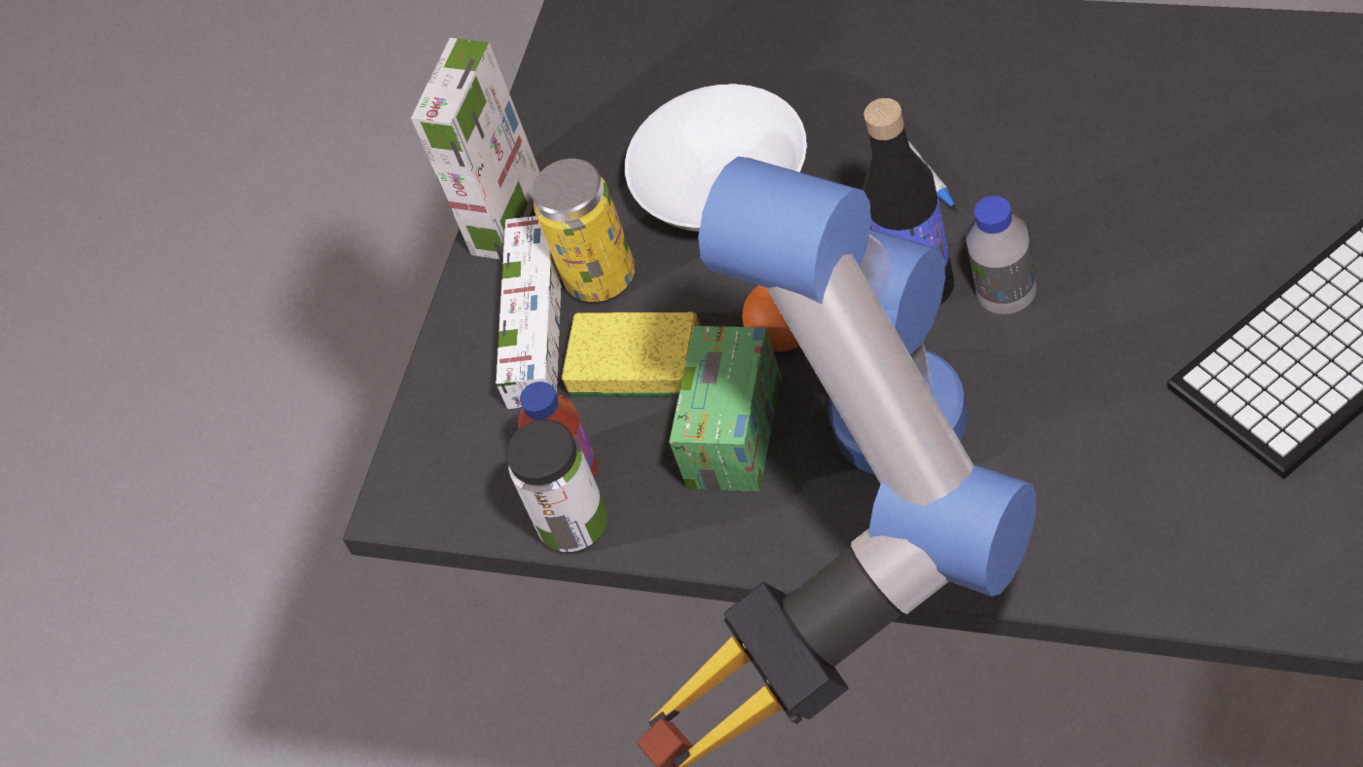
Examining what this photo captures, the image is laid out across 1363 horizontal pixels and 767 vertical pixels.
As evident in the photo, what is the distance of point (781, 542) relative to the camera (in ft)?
7.012

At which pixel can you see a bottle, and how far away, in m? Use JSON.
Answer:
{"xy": [902, 186], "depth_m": 2.120}

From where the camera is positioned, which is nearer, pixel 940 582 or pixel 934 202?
pixel 940 582

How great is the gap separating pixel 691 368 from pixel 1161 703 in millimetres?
1099

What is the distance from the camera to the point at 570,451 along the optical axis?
208.8 cm

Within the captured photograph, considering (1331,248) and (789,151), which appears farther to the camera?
(789,151)

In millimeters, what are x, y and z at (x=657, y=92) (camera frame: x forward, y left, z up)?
(2456, 23, 276)

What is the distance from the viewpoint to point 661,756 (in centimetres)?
192.9

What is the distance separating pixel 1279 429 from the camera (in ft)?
6.828

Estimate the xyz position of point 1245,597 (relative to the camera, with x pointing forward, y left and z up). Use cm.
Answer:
(202.0, -44.1, -16.7)

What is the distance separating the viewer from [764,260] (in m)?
1.829

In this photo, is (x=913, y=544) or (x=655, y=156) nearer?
(x=913, y=544)

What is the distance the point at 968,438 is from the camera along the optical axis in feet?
7.081

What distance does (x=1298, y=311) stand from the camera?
7.029 feet

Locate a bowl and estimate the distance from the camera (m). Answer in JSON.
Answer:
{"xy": [706, 143], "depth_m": 2.394}

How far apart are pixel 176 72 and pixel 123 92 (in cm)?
8.8

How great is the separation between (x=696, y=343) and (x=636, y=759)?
1.073m

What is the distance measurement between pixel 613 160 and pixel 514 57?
147.7 cm

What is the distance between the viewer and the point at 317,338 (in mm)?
3622
